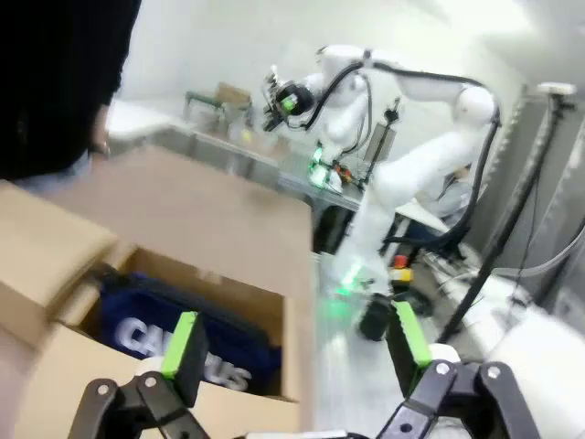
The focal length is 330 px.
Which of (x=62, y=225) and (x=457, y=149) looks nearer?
(x=62, y=225)

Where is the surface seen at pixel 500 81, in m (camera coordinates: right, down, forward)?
(2.312, -1.583, 2.941)

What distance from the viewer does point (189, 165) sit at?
100.5cm

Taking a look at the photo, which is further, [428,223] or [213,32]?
[213,32]

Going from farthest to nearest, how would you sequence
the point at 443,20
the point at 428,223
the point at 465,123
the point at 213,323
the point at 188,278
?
the point at 443,20
the point at 428,223
the point at 465,123
the point at 188,278
the point at 213,323

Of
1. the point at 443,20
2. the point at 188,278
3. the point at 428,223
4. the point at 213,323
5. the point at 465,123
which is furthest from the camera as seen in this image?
the point at 443,20

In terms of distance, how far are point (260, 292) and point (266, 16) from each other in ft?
11.13

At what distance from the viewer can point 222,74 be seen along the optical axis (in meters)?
3.27

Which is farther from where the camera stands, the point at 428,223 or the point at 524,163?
the point at 524,163

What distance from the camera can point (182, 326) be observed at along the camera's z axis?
118 mm

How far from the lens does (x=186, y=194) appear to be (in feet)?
2.67

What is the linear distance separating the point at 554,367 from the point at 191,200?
0.78m

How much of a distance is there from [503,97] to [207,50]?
331.9cm

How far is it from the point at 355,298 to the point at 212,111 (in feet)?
6.26

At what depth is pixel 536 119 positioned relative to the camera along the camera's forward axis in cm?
286.2

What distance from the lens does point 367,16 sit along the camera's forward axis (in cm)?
287.3

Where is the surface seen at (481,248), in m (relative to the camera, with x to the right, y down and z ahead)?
(2.052, 0.260, 3.204)

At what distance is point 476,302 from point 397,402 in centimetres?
48.9

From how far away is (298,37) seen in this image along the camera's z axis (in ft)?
10.00

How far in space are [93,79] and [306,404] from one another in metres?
0.74

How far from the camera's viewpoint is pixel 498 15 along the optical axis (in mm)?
2221

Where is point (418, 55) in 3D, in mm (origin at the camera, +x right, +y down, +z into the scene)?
(1311, -1759, 2980)

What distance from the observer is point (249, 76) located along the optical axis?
10.687ft
